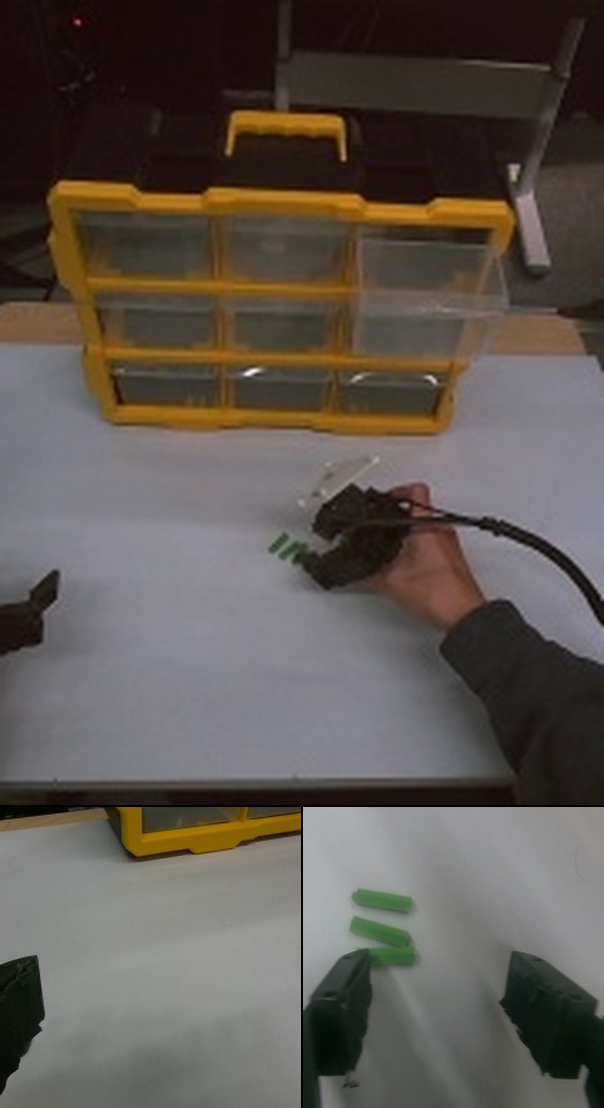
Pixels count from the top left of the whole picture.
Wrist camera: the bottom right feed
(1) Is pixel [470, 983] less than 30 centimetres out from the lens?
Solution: yes
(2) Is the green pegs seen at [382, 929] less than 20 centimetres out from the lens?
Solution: yes
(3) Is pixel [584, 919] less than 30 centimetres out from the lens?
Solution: yes
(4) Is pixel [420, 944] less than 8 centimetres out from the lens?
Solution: no
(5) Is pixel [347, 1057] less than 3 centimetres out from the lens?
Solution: no
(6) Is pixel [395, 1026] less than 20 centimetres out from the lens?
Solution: yes
